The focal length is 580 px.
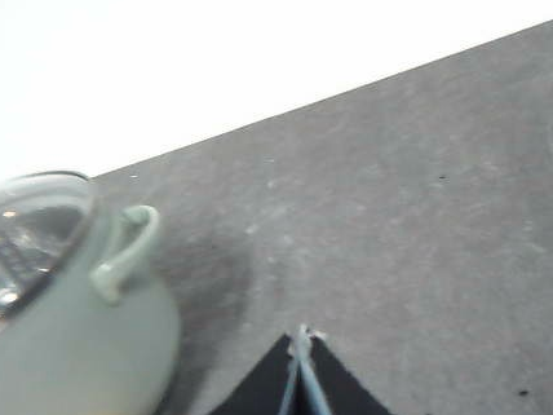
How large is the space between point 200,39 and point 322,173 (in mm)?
263

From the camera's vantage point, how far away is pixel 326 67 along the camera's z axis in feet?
2.482

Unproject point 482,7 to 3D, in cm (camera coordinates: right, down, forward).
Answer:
(24.8, -24.1, 70.4)

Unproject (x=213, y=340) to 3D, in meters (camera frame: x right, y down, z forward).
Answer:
(-0.048, 0.103, 0.449)

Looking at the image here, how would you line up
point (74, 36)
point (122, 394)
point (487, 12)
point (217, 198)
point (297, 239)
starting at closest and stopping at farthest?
1. point (122, 394)
2. point (297, 239)
3. point (217, 198)
4. point (487, 12)
5. point (74, 36)

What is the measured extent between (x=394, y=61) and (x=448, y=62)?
6.7 cm

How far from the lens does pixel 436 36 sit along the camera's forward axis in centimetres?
72.6

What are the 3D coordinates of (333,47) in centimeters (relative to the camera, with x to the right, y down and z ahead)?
(7.3, -20.1, 74.1)

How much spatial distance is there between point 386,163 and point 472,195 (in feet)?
0.386

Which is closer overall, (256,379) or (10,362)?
(256,379)

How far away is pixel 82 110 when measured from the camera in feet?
2.655

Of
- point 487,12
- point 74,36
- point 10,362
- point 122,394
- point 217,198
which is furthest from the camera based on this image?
point 74,36

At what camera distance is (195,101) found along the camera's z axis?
0.792 metres

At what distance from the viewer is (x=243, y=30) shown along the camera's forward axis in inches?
28.98

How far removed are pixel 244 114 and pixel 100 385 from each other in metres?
0.514

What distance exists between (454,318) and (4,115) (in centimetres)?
68.9

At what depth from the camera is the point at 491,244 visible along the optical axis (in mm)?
417

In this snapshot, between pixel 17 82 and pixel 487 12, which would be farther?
pixel 17 82

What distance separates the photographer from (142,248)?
1.159 ft

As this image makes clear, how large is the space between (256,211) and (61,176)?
0.210 meters

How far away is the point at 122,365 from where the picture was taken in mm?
359

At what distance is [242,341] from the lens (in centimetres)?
43.5

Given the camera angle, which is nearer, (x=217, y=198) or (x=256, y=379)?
(x=256, y=379)
